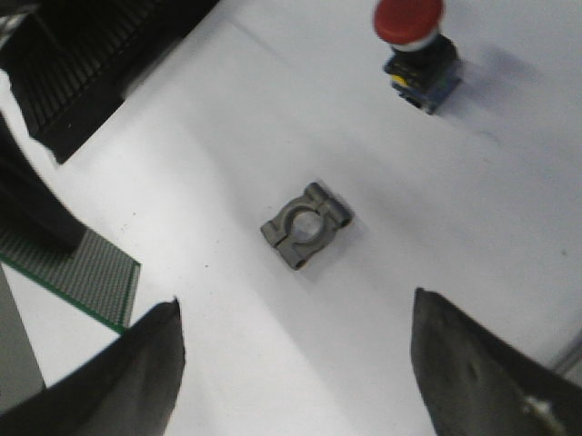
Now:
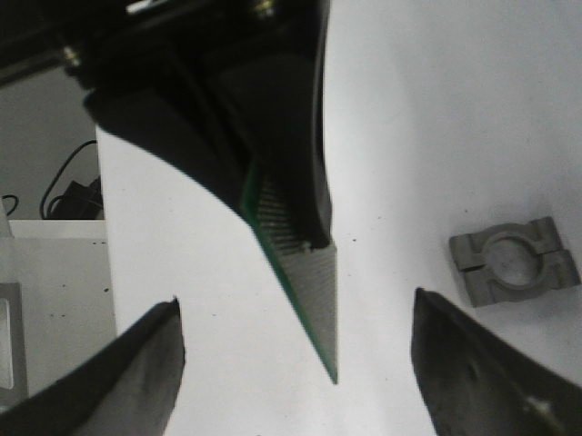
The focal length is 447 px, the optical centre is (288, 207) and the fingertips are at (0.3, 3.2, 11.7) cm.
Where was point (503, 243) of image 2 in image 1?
[300, 216]
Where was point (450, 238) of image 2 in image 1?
[260, 228]
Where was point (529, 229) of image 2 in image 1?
[304, 197]
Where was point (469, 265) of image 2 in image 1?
[276, 240]
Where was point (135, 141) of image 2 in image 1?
out of view
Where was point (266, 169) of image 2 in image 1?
out of view
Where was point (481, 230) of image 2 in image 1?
[278, 213]
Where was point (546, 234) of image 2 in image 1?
[315, 195]
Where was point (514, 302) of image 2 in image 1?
[320, 251]
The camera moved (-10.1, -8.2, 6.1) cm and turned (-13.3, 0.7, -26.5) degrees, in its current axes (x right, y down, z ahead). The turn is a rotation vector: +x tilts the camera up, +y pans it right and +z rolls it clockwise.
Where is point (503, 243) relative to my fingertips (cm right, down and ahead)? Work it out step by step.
Same point in image 1: (300, 216)
Lens distortion: small
Without the rotation = (300, 216) rotated by (13.3, -0.7, 26.5) degrees = (314, 118)
Parallax in x = 314 - 503 = -189 px
Pixels from centre = 314 - 288 = 26 px
Depth = (focal length × move right - pixels from centre × move ahead) / parallax = (447 × (-10.1) - 26 × 6.1) / (-189) = (-4514.7 - 158.6) / (-189) = -4673.3 / (-189) = 24.7 cm
Right of the camera = (x - centre x) × depth / focal length = (503 - 288) × 24.7 / 447 = 11.9 cm
Down from the camera = (y - centre y) × depth / focal length = (243 - 207) × 24.7 / 447 = 2.0 cm
From the fingertips = (right, down, depth) - fingertips = (11.9, 2.0, 24.7) - (0.3, 3.2, 11.7) = (11.6, -1.2, 13.0) cm
Would the fingertips close on that exact spot? no
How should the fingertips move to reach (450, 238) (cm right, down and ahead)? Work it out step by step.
Same point in image 1: (260, 228)
Lens distortion: small
Without the rotation = (260, 228) rotated by (13.3, -0.7, 26.5) degrees = (272, 111)
Parallax in x = 272 - 450 = -178 px
Pixels from centre = 272 - 288 = -16 px
Depth = (focal length × move right - pixels from centre × move ahead) / parallax = (447 × (-10.1) - (-16) × 6.1) / (-178) = (-4514.7 - (-97.6)) / (-178) = -4417.1 / (-178) = 24.8 cm
Right of the camera = (x - centre x) × depth / focal length = (450 - 288) × 24.8 / 447 = 9.0 cm
Down from the camera = (y - centre y) × depth / focal length = (238 - 207) × 24.8 / 447 = 1.7 cm
From the fingertips = (right, down, depth) - fingertips = (9.0, 1.7, 24.8) - (0.3, 3.2, 11.7) = (8.7, -1.5, 13.1) cm
Would the fingertips close on that exact spot? no
